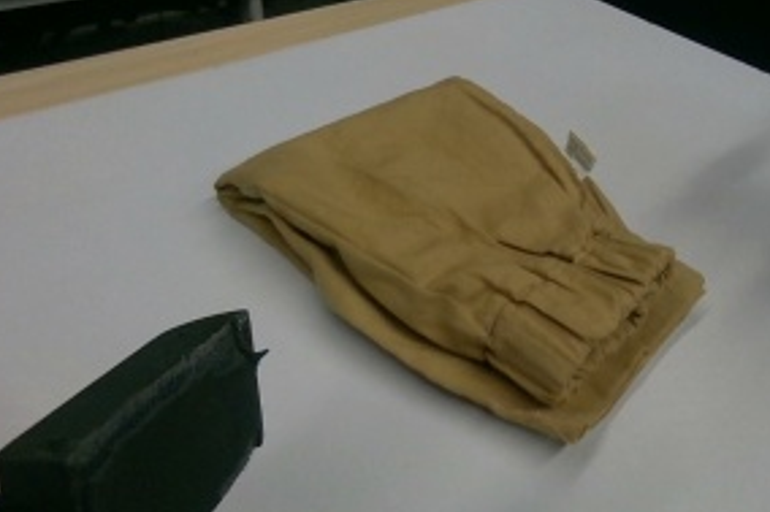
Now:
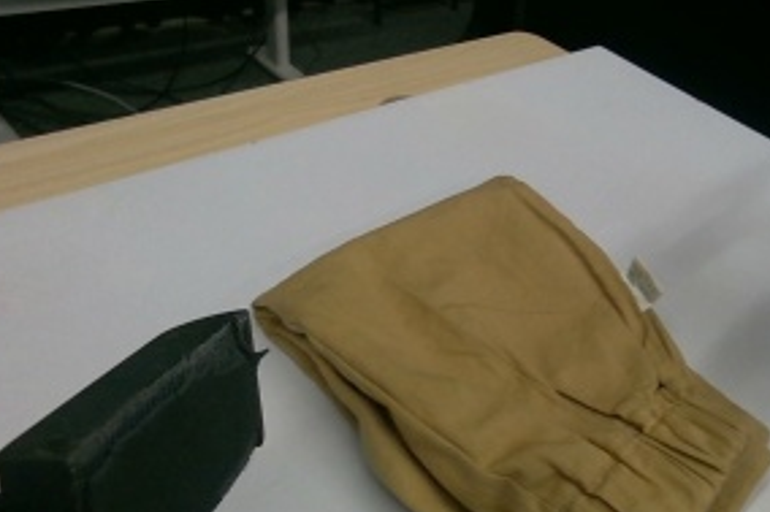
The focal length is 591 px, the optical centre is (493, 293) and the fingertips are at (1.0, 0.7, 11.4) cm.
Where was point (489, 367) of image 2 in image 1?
[434, 224]
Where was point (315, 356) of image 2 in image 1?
[270, 214]
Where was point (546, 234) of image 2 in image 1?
[489, 120]
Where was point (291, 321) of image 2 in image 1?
[248, 186]
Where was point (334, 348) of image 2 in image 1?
[286, 201]
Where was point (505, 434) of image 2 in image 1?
[443, 261]
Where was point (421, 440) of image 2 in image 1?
[366, 270]
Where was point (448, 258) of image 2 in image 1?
[397, 144]
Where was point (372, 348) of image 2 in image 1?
[322, 205]
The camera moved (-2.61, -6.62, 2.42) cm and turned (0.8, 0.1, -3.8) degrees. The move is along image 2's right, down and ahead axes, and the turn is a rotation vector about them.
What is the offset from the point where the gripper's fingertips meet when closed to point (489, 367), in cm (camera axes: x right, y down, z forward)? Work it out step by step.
Same point in image 1: (434, 224)
Lens distortion: small
With the camera's turn undone = (434, 224) rotated by (-0.8, -0.1, 3.8) degrees = (437, 229)
Parallax in y = 229 - 367 = -138 px
Pixels from centre = 229 - 293 = -64 px
Depth = (focal length · move down - pixels from centre · move ahead) / parallax = (591 · (-6.62) - (-64) · 2.42) / (-138) = (-3912.42 - (-154.88)) / (-138) = -3757.54 / (-138) = 27.2 cm
Right of the camera = (x - centre x) · depth / focal length = (489 - 493) · 27.2 / 591 = -0.2 cm
Down from the camera = (y - centre y) · depth / focal length = (367 - 293) · 27.2 / 591 = 3.4 cm
Offset = (right, down, depth) - fingertips = (-0.2, 3.4, 27.2) - (1.0, 0.7, 11.4) = (-1.2, 2.7, 15.8) cm
Would the fingertips close on that exact spot? no
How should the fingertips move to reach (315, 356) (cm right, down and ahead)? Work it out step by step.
Same point in image 1: (270, 214)
Lens distortion: small
With the camera's turn undone = (270, 214) rotated by (-0.8, -0.1, 3.8) degrees = (275, 208)
Parallax in y = 208 - 356 = -148 px
Pixels from centre = 208 - 293 = -85 px
Depth = (focal length · move down - pixels from centre · move ahead) / parallax = (591 · (-6.62) - (-85) · 2.42) / (-148) = (-3912.42 - (-205.7)) / (-148) = -3706.72 / (-148) = 25.0 cm
Right of the camera = (x - centre x) · depth / focal length = (315 - 493) · 25.0 / 591 = -7.5 cm
Down from the camera = (y - centre y) · depth / focal length = (356 - 293) · 25.0 / 591 = 2.7 cm
Offset = (right, down, depth) - fingertips = (-7.5, 2.7, 25.0) - (1.0, 0.7, 11.4) = (-8.5, 2.0, 13.6) cm
Would the fingertips close on that exact spot? no
